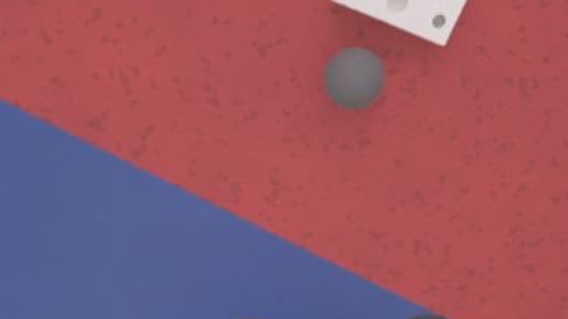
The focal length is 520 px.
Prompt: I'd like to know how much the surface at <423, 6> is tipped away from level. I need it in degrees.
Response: 0 deg

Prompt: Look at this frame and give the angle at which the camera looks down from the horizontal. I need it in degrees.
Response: 73 deg

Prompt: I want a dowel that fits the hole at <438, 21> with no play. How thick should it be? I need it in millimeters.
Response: 9 millimeters

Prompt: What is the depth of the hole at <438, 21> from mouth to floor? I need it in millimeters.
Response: 9 millimeters

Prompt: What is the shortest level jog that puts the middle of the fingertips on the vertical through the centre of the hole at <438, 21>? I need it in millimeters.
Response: 103 millimeters

